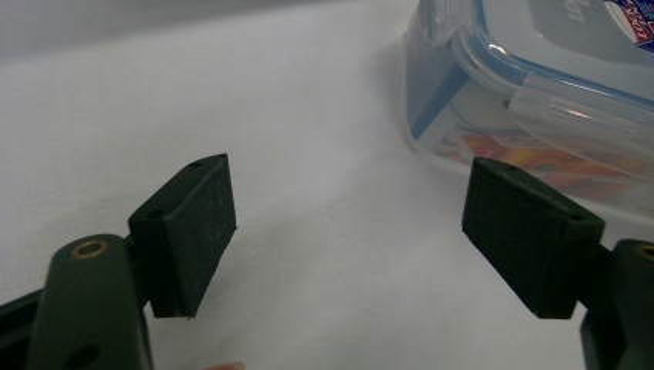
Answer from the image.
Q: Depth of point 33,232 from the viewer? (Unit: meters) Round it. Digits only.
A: 0.11
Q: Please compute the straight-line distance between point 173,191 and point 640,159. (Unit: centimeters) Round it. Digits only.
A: 16
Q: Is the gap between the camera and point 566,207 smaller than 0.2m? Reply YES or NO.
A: YES.
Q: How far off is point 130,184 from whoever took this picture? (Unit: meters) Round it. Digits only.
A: 0.13
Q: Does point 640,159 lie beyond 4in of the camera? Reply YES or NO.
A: YES.
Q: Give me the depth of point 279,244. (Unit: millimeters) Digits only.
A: 133
